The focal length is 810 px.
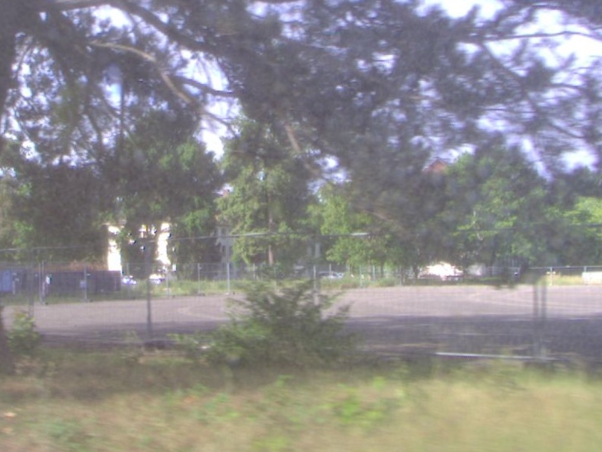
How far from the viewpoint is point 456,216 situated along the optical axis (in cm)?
1071

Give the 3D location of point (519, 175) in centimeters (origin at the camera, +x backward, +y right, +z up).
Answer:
(-911, 232, 51)

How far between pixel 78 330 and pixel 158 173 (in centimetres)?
774

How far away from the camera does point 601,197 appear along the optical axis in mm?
10214

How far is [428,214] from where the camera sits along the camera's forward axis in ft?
35.4

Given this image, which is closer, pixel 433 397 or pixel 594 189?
pixel 433 397

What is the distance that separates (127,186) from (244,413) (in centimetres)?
1286

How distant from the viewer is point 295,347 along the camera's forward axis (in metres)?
11.1

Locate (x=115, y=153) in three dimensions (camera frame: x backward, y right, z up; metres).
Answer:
(-15.44, -3.60, 1.35)

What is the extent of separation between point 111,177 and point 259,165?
304 centimetres

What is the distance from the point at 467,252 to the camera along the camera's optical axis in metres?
10.9

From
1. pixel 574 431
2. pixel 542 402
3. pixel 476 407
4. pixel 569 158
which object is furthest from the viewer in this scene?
pixel 569 158

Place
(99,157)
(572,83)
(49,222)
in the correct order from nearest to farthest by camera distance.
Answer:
(572,83) < (99,157) < (49,222)

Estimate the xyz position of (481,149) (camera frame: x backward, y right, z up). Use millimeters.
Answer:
(-9438, 1980, 797)

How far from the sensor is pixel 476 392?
7656mm

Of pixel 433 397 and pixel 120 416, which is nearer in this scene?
pixel 120 416

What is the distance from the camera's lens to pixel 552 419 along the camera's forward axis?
5673mm

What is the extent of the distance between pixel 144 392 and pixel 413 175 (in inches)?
205

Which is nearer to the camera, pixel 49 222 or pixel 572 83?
pixel 572 83

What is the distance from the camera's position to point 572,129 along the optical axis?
8.76 meters

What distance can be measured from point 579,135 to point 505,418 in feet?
11.8

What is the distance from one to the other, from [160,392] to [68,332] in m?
12.5

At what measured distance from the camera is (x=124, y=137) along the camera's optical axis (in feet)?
48.1
